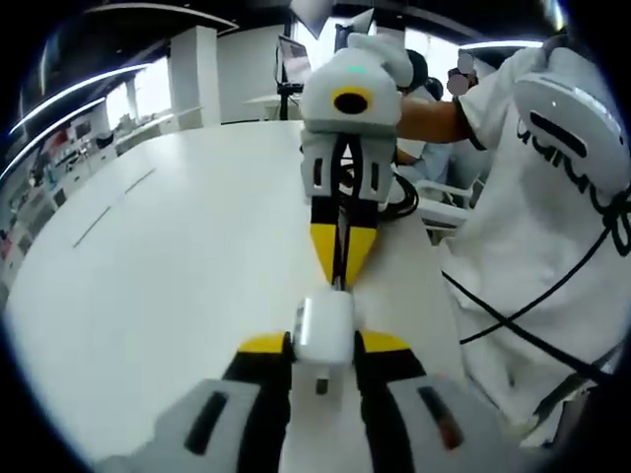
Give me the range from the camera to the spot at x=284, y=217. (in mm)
243 mm from the camera.

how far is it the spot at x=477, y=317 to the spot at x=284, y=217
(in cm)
Estimated: 28.0 cm.

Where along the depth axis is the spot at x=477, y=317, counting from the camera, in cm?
It's 19.4 cm away.

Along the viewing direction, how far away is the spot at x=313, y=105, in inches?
5.0 in.

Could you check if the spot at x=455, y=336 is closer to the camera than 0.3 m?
Yes

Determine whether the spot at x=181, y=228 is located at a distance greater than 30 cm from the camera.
No

